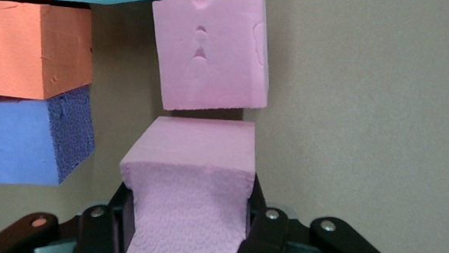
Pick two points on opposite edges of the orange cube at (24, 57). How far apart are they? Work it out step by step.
Real size ≈ 5.9 cm
Edge pixels: (22, 98), (28, 2)
Size in the image = sqrt((28 - 22)^2 + (98 - 2)^2) = 96 px
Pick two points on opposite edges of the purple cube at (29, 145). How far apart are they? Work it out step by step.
Real size ≈ 5.7 cm
Edge pixels: (24, 100), (34, 184)
Size in the image = sqrt((34 - 24)^2 + (184 - 100)^2) = 85 px
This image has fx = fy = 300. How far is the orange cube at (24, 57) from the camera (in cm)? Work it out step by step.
Distance = focal length * real size / size in the image = 300 * 5.9 / 96 = 18.4 cm
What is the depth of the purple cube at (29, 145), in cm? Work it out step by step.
Distance = focal length * real size / size in the image = 300 * 5.7 / 85 = 20.1 cm
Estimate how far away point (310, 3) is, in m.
0.20
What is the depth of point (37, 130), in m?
0.20
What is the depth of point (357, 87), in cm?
20.5
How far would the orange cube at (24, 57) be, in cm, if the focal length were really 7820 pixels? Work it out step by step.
Distance = focal length * real size / size in the image = 7820 * 5.9 / 96 = 480.6 cm
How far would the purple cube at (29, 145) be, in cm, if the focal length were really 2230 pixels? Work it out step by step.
Distance = focal length * real size / size in the image = 2230 * 5.7 / 85 = 149.5 cm
